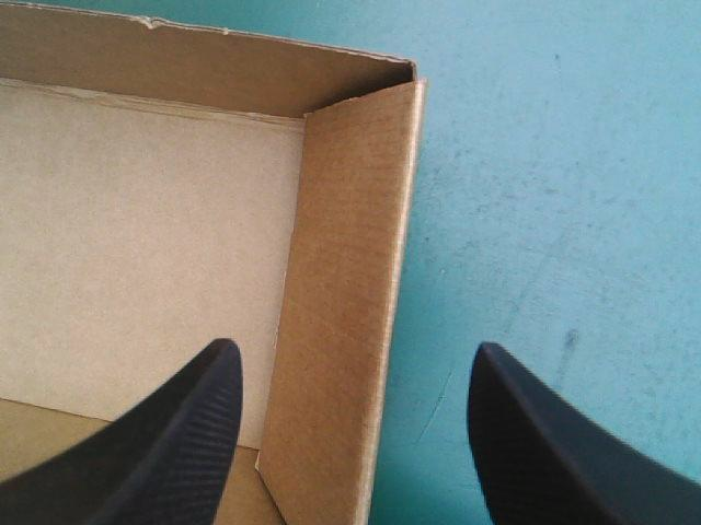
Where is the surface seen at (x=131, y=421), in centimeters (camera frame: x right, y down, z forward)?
(-3.4, 2.9, 8.4)

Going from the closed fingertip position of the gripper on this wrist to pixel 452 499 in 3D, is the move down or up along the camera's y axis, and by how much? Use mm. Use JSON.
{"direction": "down", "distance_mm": 103}

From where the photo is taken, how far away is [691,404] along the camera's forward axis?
0.270m

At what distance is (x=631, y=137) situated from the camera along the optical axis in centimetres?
27.7

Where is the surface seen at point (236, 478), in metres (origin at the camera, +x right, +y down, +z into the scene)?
(-0.053, 0.113, 0.255)

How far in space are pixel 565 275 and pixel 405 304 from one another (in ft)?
0.271

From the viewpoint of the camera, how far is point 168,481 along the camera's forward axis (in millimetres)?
78

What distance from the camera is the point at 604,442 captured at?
0.266 feet

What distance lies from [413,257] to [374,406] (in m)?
0.120

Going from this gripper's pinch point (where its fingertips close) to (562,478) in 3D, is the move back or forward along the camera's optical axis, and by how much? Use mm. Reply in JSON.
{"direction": "back", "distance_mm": 48}

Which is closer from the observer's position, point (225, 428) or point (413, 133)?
point (225, 428)

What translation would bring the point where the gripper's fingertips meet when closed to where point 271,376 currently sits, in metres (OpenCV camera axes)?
(-0.042, 0.040, 0.157)

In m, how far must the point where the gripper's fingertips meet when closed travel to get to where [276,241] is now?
0.166

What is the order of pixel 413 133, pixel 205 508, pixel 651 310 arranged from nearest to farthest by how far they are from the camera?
pixel 205 508 → pixel 413 133 → pixel 651 310

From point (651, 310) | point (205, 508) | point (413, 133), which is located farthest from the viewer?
point (651, 310)

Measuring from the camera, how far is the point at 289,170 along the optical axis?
0.281 m

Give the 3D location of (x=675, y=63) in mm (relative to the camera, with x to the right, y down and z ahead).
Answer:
(165, -88, 276)

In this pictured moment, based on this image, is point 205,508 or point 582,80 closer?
point 205,508

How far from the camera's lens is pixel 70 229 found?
0.949 feet

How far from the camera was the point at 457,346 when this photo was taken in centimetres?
28.1

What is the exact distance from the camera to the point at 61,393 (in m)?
0.289

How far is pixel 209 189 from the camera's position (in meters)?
0.285

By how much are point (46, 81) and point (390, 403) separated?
243 millimetres

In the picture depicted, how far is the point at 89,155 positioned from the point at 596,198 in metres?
0.264

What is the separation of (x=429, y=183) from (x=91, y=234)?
181 millimetres

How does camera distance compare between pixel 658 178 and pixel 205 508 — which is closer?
pixel 205 508

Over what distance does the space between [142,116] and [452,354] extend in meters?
0.205
